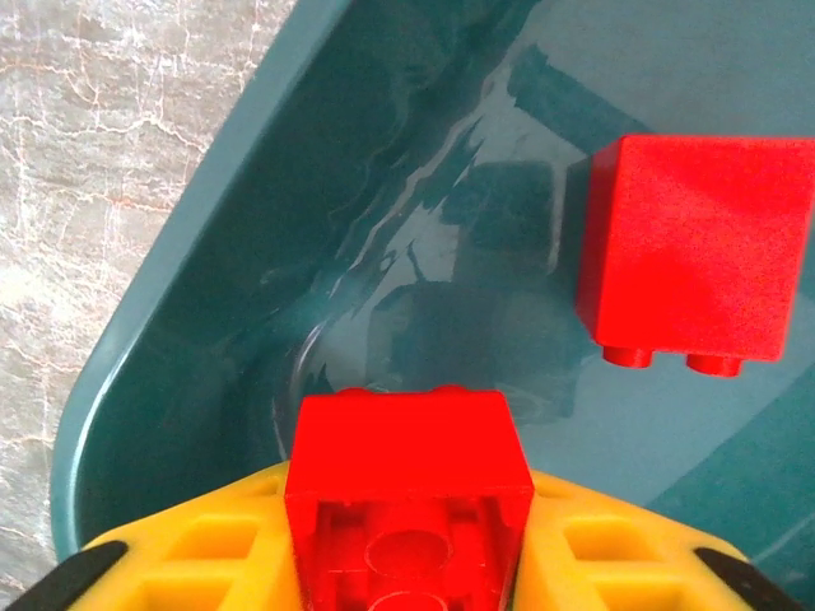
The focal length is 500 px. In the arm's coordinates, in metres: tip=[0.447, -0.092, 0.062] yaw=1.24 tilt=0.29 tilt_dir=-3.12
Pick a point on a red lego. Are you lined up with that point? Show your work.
Red lego: at (408, 465)
Where the gripper would land: (407, 491)
Gap right in the picture ≈ 0.004 m
Gap up in the picture ≈ 0.017 m
Picture right, in the arm's axes = (cos(yaw), sin(yaw)) = (cos(1.24), sin(1.24)) = (0.325, 0.946)
Picture up, in the arm's axes = (-sin(yaw), cos(yaw)) = (-0.946, 0.325)
Move = gap right × picture right + gap up × picture up = 0.004 × (0.325, 0.946) + 0.017 × (-0.946, 0.325) = (-0.015, 0.009) m
Goal = tip + move = (0.447, -0.092) + (-0.015, 0.009) = (0.432, -0.083) m
Distance to move = √((-0.015)² + 0.009²) = 0.017 m
Lined up (within 0.02 m)? 0.017 < 0.02, so yes
